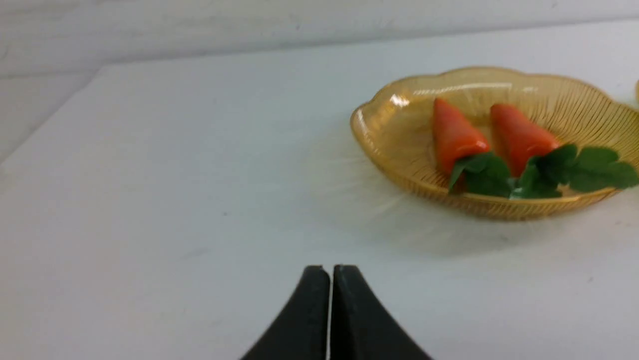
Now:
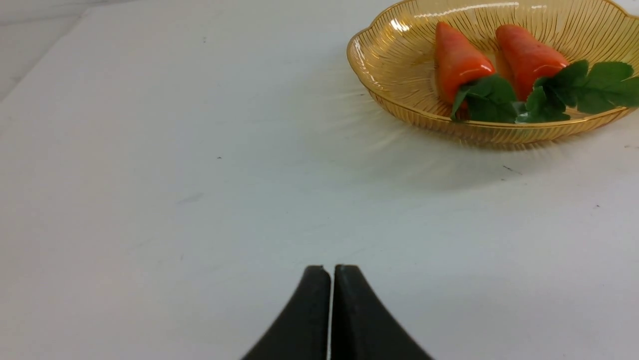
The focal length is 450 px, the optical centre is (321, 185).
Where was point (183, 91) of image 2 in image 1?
[192, 150]
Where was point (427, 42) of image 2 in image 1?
[425, 116]
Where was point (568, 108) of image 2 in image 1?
[560, 186]
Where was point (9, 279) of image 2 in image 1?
[7, 329]
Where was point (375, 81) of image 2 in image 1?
[376, 149]
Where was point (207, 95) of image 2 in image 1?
[215, 155]
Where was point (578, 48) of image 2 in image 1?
[568, 128]
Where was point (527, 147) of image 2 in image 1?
[523, 219]
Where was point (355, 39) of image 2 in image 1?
[358, 110]
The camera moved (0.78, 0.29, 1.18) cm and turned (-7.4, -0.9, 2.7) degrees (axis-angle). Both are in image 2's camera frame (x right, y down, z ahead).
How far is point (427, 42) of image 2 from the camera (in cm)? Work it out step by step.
In image 1: (425, 116)
Lens distortion: small
Corrected for the turn = (425, 116) rotated by (7.4, 0.9, -2.7) degrees = (431, 49)
Disparity in y = 49 − 42 = 7 px, too small to triangulate
Depth ≈ 44.0 cm
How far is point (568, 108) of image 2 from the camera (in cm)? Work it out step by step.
In image 1: (560, 186)
Lens distortion: small
Corrected for the turn = (560, 186) rotated by (7.4, 0.9, -2.7) degrees = (570, 116)
Disparity in y = 116 − 108 = 8 px, too small to triangulate
Depth ≈ 32.7 cm
